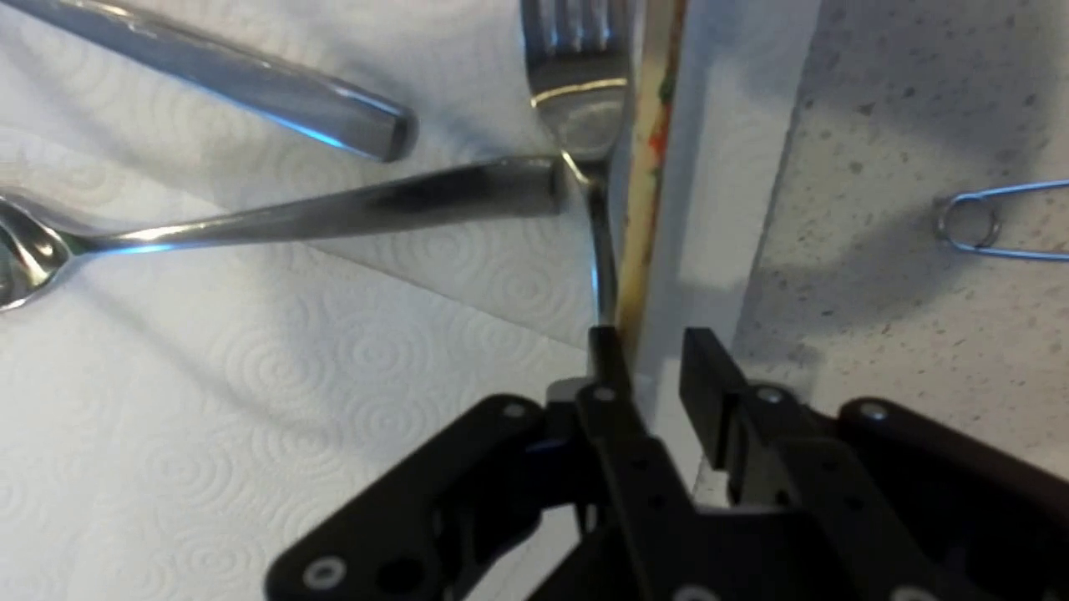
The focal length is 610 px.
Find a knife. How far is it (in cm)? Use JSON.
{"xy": [250, 88], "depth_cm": 15.2}
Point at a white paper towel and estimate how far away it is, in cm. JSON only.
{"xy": [350, 401], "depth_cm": 20.2}
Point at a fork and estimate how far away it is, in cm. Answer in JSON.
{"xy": [580, 124], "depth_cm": 16.1}
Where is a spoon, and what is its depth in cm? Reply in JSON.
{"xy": [335, 212], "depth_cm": 17.0}
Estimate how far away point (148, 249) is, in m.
0.17
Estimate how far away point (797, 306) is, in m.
0.20
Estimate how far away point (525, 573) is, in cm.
25.0
